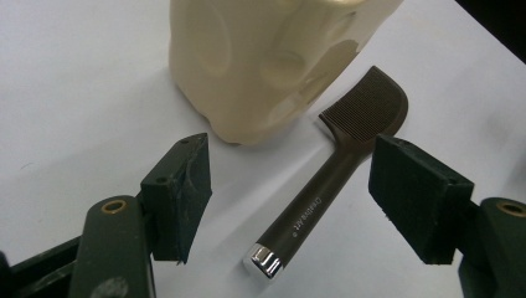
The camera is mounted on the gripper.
Judging by the image, how wide do you think the handle near <273, 251> is? Give it in millimetres.
=> 18 mm wide.
Checking: how far is the handle near <273, 251> from my camera right now? Give it in millimetres.
=> It's about 130 mm away.
